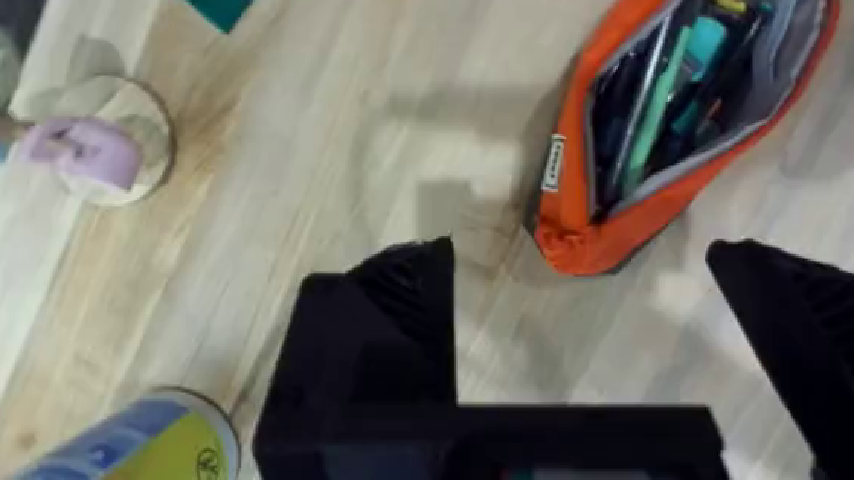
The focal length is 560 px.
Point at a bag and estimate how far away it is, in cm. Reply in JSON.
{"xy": [601, 211], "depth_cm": 34.2}
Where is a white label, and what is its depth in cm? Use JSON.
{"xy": [554, 166], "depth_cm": 36.2}
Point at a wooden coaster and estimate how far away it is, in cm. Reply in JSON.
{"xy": [110, 99], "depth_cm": 42.5}
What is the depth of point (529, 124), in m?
0.401
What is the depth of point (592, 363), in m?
0.410
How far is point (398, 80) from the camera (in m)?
0.408
